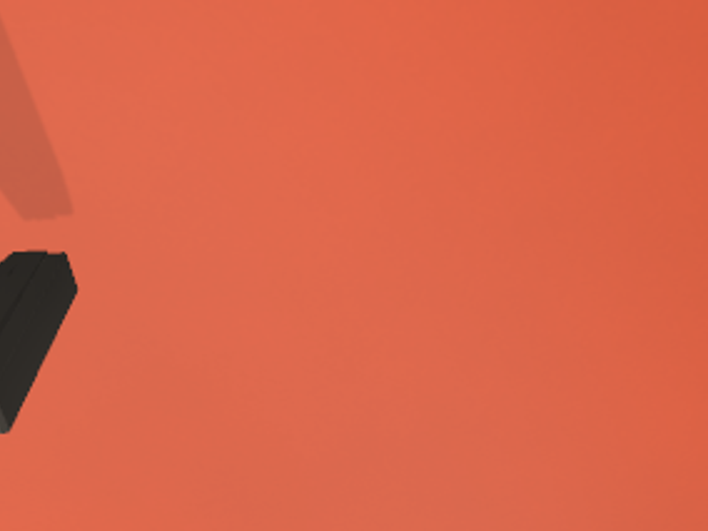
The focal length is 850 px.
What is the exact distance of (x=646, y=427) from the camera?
4.68 inches

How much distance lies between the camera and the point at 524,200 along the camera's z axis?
9.6 centimetres

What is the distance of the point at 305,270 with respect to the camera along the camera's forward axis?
0.338ft

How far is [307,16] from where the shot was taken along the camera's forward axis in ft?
0.27

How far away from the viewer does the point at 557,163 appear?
0.09 m

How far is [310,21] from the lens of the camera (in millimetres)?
83
